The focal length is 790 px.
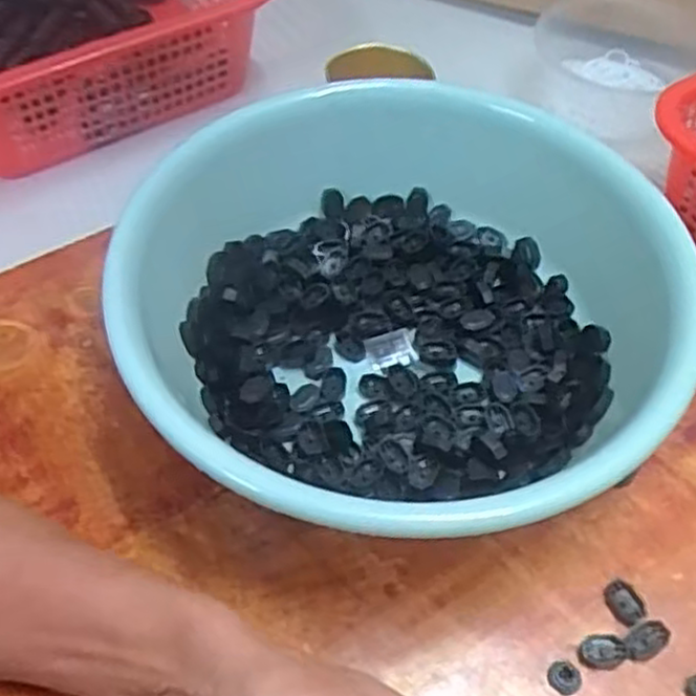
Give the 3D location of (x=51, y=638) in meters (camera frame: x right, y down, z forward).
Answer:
(-0.129, 0.126, 0.345)

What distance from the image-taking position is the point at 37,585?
34.8cm

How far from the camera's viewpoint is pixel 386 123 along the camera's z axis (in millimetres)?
513

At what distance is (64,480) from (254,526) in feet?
0.361

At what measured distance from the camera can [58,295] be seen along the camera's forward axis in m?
0.517

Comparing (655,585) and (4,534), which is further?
(655,585)

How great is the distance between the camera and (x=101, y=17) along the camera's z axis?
0.699 m

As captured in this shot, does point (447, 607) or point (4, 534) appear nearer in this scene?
point (4, 534)

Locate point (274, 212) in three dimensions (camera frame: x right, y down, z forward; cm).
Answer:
(-4.8, -8.8, 51.3)

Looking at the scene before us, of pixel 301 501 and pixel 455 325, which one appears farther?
pixel 455 325

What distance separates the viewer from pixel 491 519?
32.8cm

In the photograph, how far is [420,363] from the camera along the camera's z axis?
0.478m

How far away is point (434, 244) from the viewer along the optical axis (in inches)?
20.75

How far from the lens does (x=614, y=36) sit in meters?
0.684

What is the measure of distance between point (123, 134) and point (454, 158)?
28.2cm

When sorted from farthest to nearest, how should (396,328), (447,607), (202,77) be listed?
(202,77), (396,328), (447,607)

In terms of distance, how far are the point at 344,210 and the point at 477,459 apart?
0.203 m

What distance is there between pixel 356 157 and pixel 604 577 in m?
0.297

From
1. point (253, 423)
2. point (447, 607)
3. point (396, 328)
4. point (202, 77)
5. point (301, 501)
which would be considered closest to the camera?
point (301, 501)

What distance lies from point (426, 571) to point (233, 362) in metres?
0.158

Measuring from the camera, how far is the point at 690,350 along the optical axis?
0.379m

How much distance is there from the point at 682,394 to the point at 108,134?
1.555ft

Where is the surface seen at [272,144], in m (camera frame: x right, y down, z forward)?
(-0.047, -0.127, 0.490)
